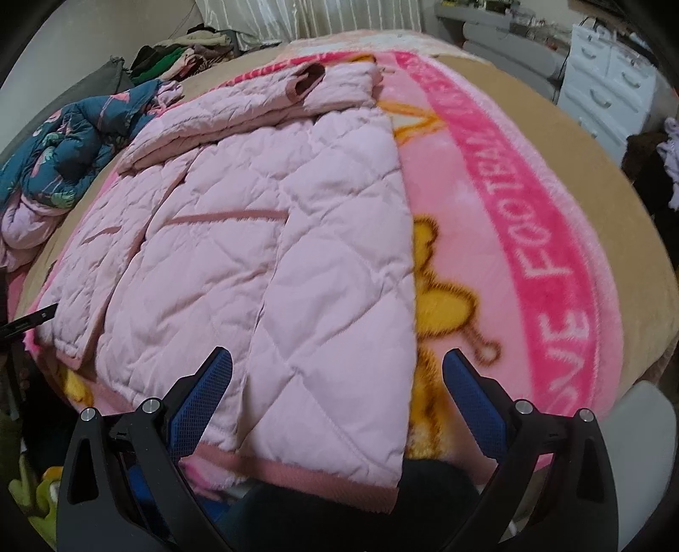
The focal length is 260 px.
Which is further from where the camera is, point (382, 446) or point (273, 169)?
point (273, 169)

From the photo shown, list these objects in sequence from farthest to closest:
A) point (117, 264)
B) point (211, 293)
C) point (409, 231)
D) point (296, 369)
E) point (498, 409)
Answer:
point (117, 264)
point (409, 231)
point (211, 293)
point (296, 369)
point (498, 409)

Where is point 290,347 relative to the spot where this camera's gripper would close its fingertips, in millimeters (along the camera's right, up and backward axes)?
(-26, 1, -2)

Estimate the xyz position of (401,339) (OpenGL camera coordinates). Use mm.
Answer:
(32, -31, -127)

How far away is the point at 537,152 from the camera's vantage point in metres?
0.24

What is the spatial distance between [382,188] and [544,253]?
6.02 inches

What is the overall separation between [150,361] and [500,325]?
240 millimetres

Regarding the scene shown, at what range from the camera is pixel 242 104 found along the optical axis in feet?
0.95

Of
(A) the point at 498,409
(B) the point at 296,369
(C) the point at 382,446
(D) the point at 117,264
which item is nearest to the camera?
(A) the point at 498,409

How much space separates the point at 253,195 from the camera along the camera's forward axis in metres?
0.22

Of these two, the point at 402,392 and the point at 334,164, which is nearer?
the point at 402,392

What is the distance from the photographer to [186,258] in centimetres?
17.9

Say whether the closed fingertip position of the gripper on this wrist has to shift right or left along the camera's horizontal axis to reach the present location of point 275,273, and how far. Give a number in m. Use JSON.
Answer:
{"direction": "left", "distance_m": 0.040}

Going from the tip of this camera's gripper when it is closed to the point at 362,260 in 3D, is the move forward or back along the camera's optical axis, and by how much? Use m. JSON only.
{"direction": "forward", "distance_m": 0.030}

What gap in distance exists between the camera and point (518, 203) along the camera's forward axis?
20.2 centimetres

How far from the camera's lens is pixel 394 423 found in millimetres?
100

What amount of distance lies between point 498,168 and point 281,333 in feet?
0.90

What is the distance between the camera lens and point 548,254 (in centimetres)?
16.8

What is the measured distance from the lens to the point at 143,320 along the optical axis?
150mm

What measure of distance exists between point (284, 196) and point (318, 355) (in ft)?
0.46

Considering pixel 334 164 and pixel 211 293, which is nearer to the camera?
pixel 211 293

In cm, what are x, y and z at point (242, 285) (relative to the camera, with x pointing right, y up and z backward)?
(-6.1, -0.5, -16.0)

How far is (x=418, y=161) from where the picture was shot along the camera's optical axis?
0.25 m

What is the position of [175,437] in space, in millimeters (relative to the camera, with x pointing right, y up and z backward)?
(-50, -49, -57)

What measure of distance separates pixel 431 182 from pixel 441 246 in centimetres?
7.8

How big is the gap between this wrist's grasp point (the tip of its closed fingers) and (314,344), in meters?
0.01

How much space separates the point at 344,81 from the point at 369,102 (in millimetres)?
69
